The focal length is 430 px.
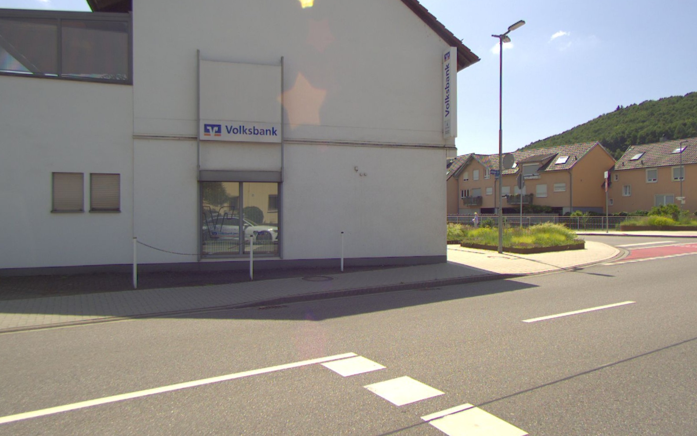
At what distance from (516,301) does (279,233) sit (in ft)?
20.1

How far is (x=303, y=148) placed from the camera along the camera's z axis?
1175 cm

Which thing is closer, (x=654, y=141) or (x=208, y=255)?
(x=208, y=255)

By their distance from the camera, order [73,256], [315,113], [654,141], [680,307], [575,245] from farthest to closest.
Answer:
[654,141] > [575,245] > [315,113] > [73,256] > [680,307]

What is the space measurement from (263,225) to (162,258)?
2.81 m

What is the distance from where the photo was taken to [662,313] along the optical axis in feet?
22.1

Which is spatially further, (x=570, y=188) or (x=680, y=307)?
(x=570, y=188)

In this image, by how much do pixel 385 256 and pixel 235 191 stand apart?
178 inches

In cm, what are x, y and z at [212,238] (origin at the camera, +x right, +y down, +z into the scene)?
(-363, 51, 1126)

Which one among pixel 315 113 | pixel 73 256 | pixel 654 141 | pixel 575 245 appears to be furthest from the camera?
pixel 654 141

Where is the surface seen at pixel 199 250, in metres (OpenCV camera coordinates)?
(-3.85, 0.81, 10.93)

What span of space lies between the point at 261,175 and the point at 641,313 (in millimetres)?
8404

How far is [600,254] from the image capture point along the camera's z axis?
51.7 ft

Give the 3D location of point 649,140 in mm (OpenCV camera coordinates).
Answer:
(36433, -9066, 54737)

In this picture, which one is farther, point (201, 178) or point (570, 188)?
point (570, 188)

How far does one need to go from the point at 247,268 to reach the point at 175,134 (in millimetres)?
3861

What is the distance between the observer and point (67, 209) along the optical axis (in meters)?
9.93

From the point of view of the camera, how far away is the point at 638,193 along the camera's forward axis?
52.0 m

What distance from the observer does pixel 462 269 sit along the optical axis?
434 inches

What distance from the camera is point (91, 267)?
10.2 meters

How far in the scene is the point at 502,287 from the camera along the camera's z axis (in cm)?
914

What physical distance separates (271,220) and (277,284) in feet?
12.4

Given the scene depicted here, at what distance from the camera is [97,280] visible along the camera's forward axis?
930cm
